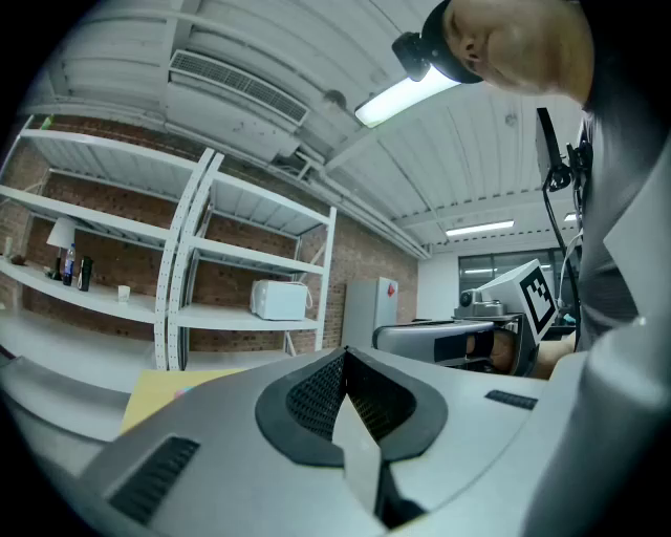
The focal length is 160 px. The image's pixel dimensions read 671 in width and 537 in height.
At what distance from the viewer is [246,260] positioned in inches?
47.32

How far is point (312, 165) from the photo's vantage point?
150.7 cm

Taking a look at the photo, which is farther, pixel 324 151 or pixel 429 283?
pixel 429 283

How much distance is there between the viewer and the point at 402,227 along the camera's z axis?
299.1cm

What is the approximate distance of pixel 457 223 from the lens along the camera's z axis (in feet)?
9.201

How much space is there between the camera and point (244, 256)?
84.8 centimetres

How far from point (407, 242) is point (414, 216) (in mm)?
659

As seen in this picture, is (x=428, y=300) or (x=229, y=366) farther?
(x=428, y=300)

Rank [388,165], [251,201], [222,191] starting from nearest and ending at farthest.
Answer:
[222,191] < [251,201] < [388,165]

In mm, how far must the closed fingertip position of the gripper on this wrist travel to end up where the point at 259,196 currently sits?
1217

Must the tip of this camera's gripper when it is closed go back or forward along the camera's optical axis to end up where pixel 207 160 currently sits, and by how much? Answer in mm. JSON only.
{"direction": "forward", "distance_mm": 567}

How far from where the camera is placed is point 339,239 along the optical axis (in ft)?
7.594

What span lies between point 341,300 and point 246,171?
201.4cm

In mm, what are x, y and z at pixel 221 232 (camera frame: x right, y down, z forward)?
(-1117, -340, 1272)

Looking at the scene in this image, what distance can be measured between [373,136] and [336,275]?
170.7 cm

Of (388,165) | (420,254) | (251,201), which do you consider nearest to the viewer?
(251,201)

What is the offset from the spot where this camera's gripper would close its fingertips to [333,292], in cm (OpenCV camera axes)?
(-10.1, 27.3, 205.9)

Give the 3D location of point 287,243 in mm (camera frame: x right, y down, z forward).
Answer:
(-602, -281, 1746)

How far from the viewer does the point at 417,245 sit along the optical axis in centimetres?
340.4

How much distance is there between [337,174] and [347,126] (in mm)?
681

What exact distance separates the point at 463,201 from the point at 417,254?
1889mm

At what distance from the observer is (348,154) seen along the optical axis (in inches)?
58.43

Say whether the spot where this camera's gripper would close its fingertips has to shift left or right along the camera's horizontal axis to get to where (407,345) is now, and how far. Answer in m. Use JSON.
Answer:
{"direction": "right", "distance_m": 0.040}

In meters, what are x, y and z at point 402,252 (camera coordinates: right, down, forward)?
(1.516, -0.402, 3.773)

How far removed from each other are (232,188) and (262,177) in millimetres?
840

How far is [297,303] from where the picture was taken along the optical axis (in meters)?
1.092

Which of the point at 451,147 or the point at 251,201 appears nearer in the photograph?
the point at 251,201
